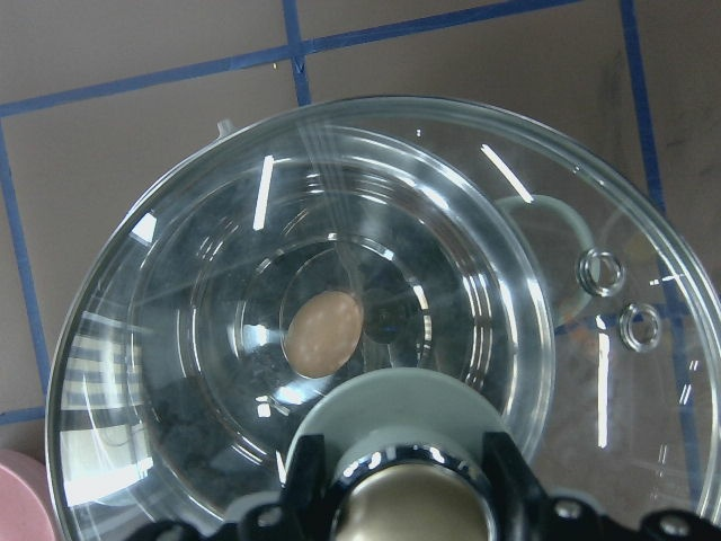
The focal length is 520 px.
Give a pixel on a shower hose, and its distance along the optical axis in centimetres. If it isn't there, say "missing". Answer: missing
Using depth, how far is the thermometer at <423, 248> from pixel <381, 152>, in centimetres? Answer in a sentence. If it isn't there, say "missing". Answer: missing
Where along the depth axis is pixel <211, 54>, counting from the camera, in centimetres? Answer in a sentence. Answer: In camera coordinates, pixel <211, 54> has a depth of 39.1 cm.
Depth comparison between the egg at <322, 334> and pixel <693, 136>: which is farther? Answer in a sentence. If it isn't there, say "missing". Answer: In terms of distance to the camera, between the egg at <322, 334> and pixel <693, 136> the larger belongs to pixel <693, 136>.
